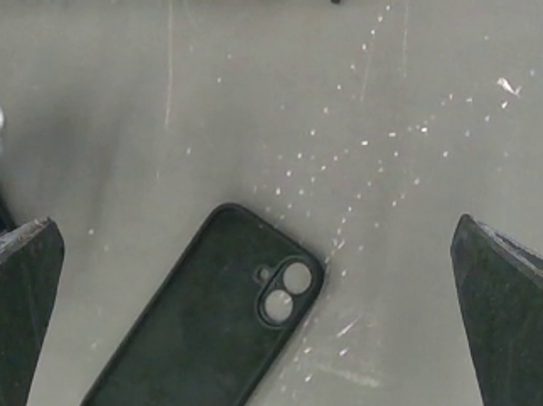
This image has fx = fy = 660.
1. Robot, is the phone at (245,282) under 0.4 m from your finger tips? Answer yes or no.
Yes.
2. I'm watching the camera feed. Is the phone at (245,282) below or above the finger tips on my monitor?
Below.
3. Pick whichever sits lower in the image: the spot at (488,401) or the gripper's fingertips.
The spot at (488,401).
